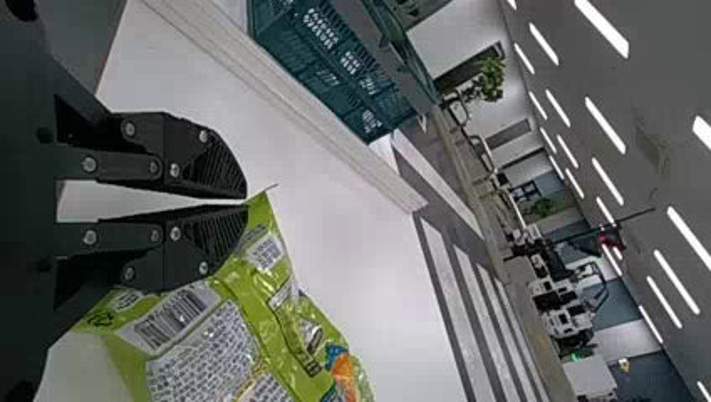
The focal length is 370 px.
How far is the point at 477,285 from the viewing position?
14.756 ft

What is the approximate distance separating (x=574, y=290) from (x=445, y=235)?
6527 mm

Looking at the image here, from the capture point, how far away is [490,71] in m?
8.117

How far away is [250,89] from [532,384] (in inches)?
218.29

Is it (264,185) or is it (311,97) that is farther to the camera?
(311,97)

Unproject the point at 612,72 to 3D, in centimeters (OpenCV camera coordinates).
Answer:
(350.2, -176.6, 502.4)

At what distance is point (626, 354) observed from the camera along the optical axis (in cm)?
1197.9

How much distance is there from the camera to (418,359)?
0.506 meters

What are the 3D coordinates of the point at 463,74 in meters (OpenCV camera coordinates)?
(2.720, -3.326, 9.653)

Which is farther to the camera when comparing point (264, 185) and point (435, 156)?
point (435, 156)

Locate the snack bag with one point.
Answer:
(252,293)

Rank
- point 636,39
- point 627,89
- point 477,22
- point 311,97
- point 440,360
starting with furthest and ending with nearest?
point 477,22 → point 627,89 → point 636,39 → point 440,360 → point 311,97

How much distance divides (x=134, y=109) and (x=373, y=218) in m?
0.382

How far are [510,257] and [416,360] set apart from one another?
6769 millimetres

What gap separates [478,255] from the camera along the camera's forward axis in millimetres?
5439

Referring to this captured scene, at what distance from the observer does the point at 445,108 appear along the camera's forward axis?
9.065m

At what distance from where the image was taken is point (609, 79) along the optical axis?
5246 millimetres

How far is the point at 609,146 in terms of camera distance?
22.029ft
